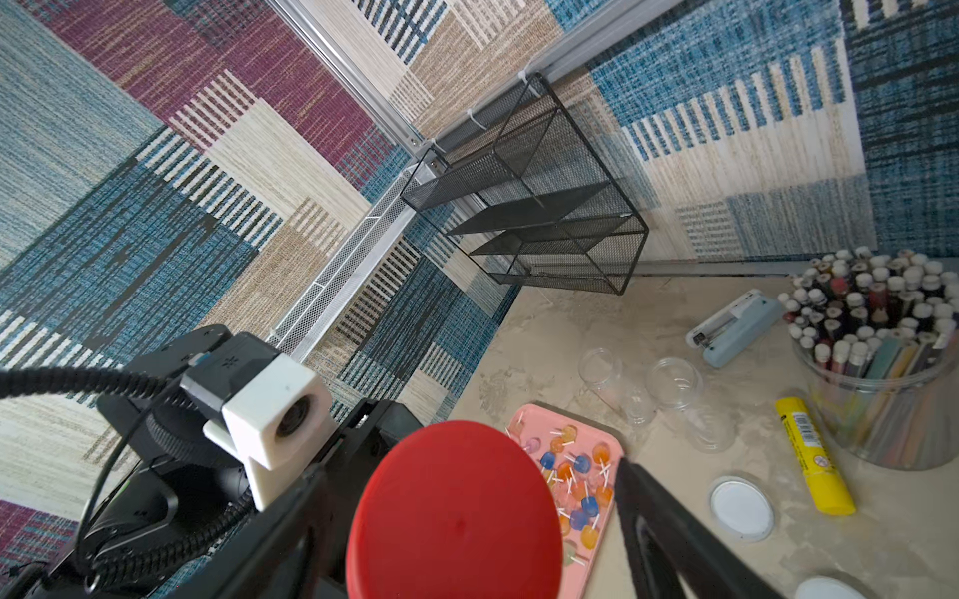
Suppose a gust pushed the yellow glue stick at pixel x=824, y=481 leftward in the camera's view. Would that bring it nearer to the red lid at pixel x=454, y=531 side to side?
yes

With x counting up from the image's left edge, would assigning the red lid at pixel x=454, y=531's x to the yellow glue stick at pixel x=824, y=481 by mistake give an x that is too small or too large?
too small

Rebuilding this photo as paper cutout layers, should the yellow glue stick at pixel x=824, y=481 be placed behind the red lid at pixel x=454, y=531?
yes

